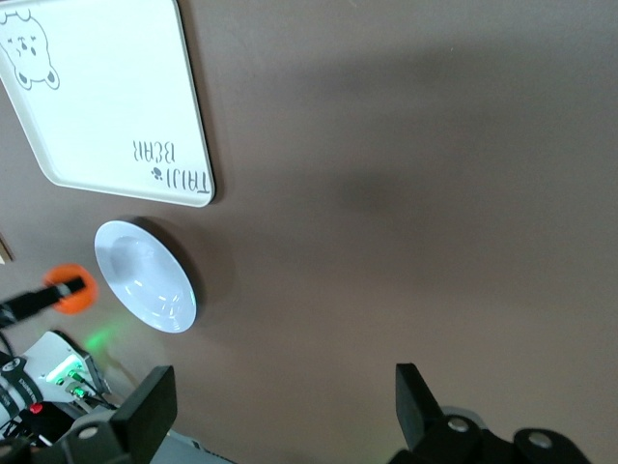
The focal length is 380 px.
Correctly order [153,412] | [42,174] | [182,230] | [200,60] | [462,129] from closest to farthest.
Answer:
[153,412]
[462,129]
[200,60]
[182,230]
[42,174]

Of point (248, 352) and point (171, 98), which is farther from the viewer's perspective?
point (248, 352)

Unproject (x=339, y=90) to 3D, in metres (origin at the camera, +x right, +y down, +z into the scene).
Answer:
(0.027, -0.139, 0.361)

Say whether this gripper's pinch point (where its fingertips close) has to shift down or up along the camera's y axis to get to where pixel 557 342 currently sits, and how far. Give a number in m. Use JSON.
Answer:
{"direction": "down", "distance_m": 0.052}

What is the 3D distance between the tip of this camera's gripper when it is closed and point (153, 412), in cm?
5.7

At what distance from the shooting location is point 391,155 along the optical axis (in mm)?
368

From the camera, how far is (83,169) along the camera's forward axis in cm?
60.3

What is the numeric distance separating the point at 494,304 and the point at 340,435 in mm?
388

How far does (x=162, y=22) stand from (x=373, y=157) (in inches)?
10.88

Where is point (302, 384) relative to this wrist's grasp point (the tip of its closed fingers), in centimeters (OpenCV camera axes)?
(-0.3, 18.7, 44.7)

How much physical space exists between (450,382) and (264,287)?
0.913 feet

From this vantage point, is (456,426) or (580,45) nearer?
(456,426)

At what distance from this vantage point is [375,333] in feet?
1.601

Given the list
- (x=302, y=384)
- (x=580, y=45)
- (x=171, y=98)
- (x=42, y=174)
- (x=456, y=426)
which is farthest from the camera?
(x=42, y=174)

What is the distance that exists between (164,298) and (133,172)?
0.741 feet

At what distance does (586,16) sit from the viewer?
0.851ft

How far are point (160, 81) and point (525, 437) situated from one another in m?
0.487

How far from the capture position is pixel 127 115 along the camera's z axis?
50.2 centimetres

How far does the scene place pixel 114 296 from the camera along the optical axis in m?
0.769

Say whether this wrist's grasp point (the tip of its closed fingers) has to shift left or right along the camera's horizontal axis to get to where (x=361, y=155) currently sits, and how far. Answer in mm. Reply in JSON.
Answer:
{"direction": "right", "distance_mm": 62}

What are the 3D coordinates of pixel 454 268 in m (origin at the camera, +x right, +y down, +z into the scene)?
(0.151, 0.037, 0.394)

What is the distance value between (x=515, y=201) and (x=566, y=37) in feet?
0.433

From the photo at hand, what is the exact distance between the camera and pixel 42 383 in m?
0.925

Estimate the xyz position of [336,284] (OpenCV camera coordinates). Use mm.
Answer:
(32, 65, 478)

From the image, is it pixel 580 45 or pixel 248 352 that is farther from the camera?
pixel 248 352

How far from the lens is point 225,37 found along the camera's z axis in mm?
389

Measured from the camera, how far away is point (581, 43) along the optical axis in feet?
0.874
